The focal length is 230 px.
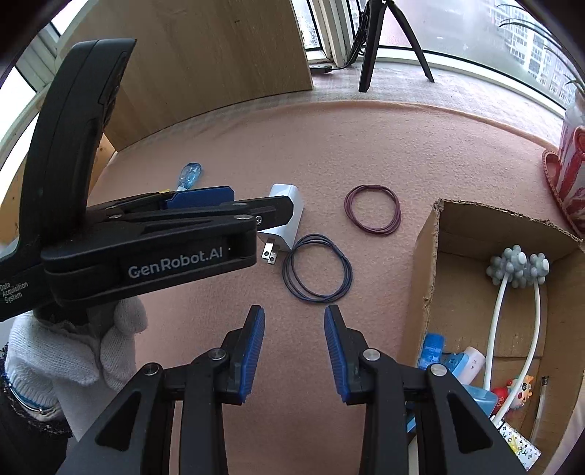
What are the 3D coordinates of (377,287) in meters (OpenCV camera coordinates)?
(0.066, 0.027, 0.167)

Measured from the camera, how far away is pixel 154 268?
2.52 inches

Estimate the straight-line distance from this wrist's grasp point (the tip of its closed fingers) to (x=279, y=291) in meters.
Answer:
0.059

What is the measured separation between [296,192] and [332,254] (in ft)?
0.198

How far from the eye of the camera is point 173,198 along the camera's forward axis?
146 mm

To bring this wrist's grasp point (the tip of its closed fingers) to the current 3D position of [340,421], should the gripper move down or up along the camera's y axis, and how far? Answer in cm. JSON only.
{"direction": "down", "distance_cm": 9.3}

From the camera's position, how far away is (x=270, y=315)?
0.597 ft

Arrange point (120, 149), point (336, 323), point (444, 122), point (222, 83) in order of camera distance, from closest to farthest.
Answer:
point (336, 323), point (444, 122), point (222, 83), point (120, 149)

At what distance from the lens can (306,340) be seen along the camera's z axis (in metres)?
0.167

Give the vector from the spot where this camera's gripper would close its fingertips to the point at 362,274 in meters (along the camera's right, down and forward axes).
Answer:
(0.054, -0.019, 0.045)

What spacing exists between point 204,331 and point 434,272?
0.192 m

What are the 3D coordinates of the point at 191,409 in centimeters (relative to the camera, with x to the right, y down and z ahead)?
(-2.9, 4.5, 4.9)

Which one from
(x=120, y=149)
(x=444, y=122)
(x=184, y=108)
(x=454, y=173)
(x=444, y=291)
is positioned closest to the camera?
(x=444, y=291)

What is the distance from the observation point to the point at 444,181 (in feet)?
0.595

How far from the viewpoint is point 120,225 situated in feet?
0.211

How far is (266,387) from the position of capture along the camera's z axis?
0.160m

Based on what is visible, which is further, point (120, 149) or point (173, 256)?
point (120, 149)

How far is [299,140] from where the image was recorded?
24.6 centimetres

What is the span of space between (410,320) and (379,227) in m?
0.087

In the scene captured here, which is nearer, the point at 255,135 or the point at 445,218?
the point at 445,218

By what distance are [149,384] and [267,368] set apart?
4.88 inches

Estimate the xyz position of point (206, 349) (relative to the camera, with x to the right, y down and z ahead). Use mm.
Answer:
(-81, 89, 185)

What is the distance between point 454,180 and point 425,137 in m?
0.067

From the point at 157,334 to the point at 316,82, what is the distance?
0.437 meters

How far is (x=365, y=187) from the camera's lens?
198mm

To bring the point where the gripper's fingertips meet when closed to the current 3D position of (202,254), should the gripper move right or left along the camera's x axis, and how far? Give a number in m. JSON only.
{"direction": "left", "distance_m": 0.034}

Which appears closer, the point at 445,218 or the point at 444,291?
the point at 445,218
